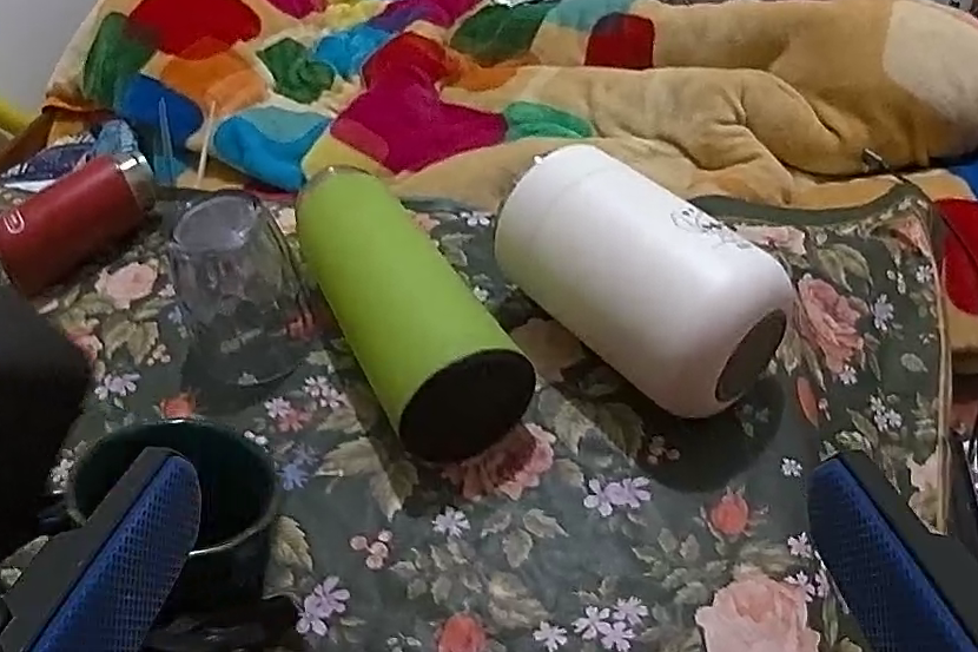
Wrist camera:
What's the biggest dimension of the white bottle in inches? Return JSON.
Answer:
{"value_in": 5.6}
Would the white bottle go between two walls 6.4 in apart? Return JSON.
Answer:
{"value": true}
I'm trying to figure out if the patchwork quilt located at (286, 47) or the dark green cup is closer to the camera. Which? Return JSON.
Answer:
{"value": "dark green cup"}
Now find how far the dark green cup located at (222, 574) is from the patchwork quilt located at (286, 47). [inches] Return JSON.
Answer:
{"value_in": 30.5}
